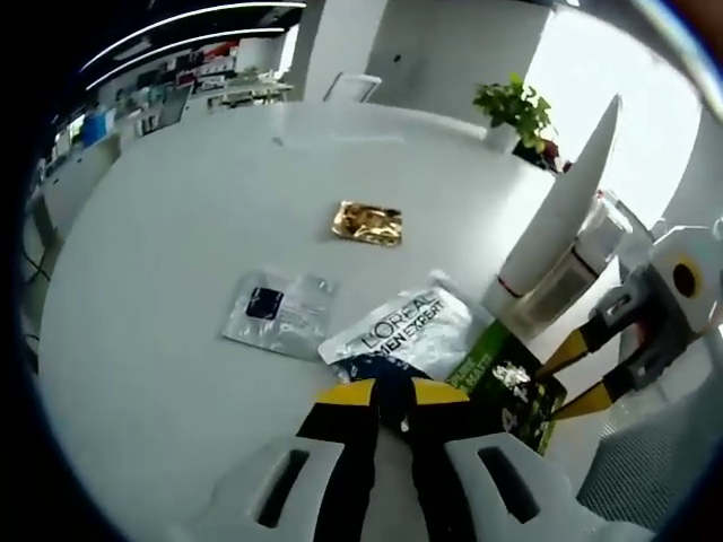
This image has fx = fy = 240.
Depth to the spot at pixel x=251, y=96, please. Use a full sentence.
The distance from the camera to the spot at pixel x=251, y=96 is 2.291 meters.
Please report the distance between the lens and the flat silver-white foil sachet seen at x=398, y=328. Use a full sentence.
The camera is separated from the flat silver-white foil sachet seen at x=398, y=328 by 0.151 meters.
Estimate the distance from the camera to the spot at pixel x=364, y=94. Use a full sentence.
The camera depth at the spot at pixel x=364, y=94 is 1.042 meters.
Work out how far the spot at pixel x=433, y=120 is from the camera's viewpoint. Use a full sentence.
The spot at pixel x=433, y=120 has a depth from the camera of 0.914 meters.
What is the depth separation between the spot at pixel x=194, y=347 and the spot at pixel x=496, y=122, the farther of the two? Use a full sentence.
The spot at pixel x=496, y=122 is farther from the camera than the spot at pixel x=194, y=347 by 0.590 meters.
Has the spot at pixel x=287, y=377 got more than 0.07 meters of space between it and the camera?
Yes.
